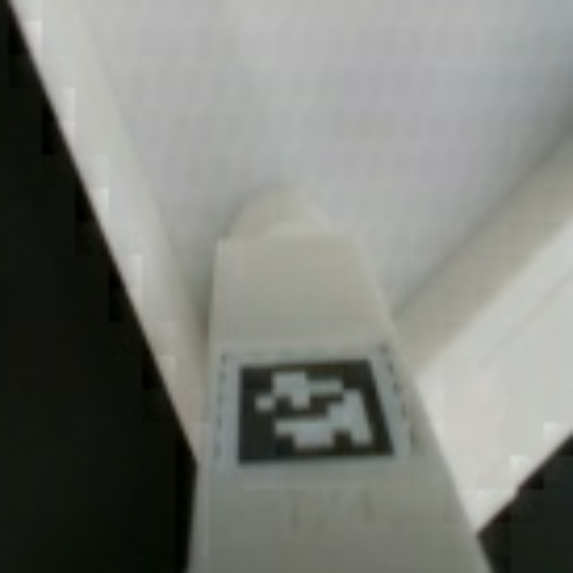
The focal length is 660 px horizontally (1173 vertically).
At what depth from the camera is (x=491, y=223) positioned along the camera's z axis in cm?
16.9

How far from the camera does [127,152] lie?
153mm

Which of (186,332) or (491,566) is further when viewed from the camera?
(491,566)

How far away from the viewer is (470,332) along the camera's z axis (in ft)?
0.49

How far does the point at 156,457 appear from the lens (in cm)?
17.4

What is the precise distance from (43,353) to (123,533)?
0.03 meters

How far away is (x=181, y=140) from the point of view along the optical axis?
0.16m

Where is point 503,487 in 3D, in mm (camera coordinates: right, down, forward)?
(51, 27, 156)

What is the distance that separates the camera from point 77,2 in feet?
0.50

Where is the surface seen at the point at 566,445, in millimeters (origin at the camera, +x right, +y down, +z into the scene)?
(79, 25, 186)

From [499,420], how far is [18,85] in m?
0.12

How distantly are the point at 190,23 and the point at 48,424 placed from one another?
69mm

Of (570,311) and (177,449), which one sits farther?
(177,449)

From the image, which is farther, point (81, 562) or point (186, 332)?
point (81, 562)

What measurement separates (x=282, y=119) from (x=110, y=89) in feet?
0.14

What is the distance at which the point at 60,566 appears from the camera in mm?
176

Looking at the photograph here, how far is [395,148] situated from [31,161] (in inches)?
3.51

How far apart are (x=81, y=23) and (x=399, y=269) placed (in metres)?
0.09

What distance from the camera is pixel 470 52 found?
165 mm

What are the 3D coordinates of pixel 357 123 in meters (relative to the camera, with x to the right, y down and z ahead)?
(0.018, -0.023, 0.165)

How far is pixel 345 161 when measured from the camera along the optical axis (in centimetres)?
16.6
